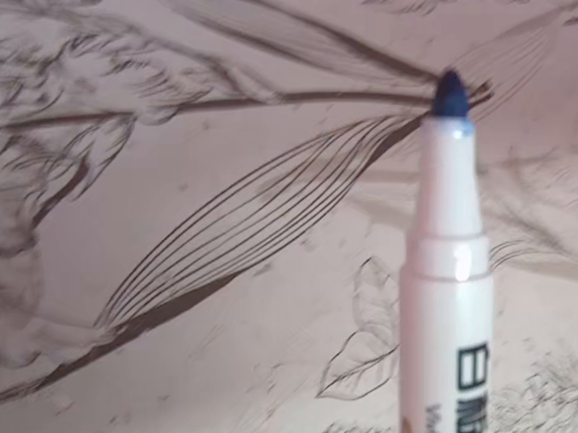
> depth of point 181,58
11.2 inches.
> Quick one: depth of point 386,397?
9.4 inches.
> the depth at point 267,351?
9.5 inches.
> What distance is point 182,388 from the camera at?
9.1 inches.
